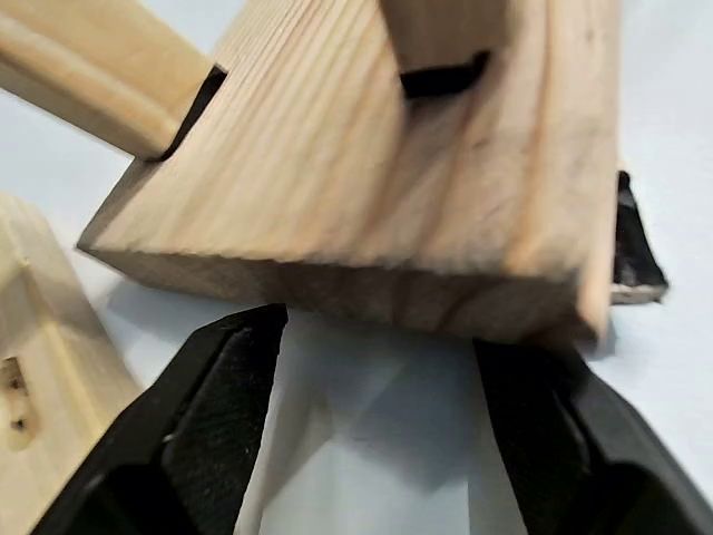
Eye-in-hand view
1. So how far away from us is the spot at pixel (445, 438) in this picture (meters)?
Looks like 0.086 m.
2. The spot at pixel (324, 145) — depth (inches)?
Somewhere near 3.2 in.
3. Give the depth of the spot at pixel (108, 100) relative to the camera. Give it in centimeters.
Its depth is about 10.9 cm.
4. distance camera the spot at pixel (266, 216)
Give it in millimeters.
Around 79 mm.
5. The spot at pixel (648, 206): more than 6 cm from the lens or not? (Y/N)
Y
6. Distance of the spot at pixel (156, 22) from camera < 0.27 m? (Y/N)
Y
